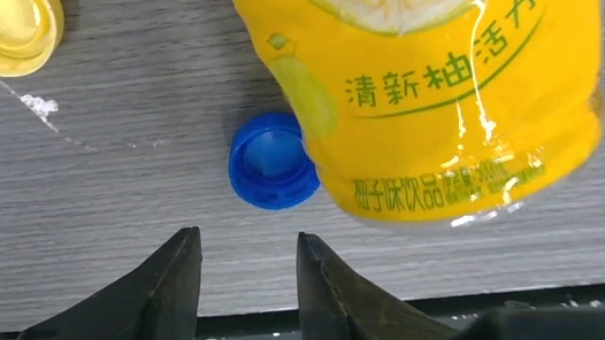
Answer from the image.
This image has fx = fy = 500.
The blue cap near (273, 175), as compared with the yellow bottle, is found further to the left in the image.
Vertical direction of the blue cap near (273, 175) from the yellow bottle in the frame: down
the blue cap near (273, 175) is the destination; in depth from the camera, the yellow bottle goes farther
